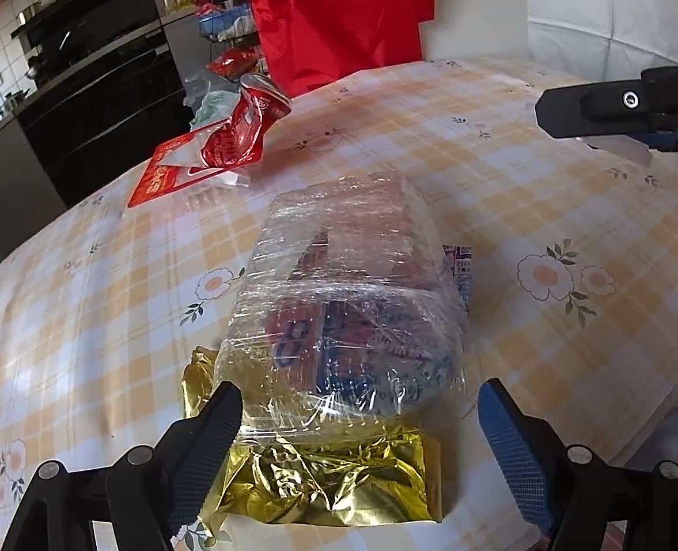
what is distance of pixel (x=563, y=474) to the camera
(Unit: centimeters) 6.1 cm, roughly.
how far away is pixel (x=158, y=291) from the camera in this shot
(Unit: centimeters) 26.0 cm.
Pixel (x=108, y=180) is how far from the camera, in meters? I'd say 1.626 m.
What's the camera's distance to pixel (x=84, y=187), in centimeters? Around 156.8 cm.
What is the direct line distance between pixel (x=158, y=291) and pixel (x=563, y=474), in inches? I get 11.1 in.
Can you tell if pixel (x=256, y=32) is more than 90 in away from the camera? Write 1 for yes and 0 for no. 0
